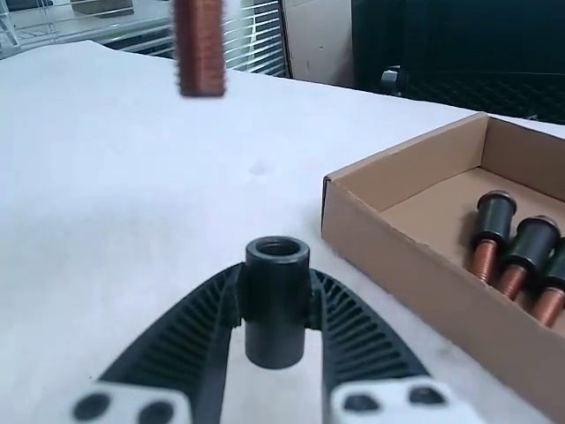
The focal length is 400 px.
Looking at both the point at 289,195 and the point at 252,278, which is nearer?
the point at 252,278

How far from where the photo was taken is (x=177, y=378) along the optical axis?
83 millimetres

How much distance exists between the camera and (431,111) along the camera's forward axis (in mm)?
422

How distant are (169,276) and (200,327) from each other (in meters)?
0.141

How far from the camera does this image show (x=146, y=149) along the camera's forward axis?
0.368 m

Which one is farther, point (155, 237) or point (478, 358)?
point (155, 237)

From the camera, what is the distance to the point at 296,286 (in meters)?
0.120

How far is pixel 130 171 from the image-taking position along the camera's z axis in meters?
0.335

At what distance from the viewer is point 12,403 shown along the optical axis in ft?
0.560

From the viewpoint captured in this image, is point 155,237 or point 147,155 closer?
point 155,237

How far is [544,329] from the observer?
159 millimetres

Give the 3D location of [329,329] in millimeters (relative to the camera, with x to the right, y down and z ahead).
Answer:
(9, 30, 100)

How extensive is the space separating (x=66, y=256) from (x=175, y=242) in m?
0.065

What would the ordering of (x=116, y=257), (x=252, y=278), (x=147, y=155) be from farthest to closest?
1. (x=147, y=155)
2. (x=116, y=257)
3. (x=252, y=278)

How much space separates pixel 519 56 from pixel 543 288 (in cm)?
64.6

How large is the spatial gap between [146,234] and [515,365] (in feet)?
0.717

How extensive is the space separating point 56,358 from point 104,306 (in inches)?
1.31

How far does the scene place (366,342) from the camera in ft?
0.310

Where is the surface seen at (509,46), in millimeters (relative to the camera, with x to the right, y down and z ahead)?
(386, -294, 707)

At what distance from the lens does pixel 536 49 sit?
68.3 cm

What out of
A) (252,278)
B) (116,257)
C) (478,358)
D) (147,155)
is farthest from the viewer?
(147,155)

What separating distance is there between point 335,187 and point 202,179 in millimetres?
132

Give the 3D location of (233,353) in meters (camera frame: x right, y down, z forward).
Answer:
(-0.028, 0.068, 0.192)
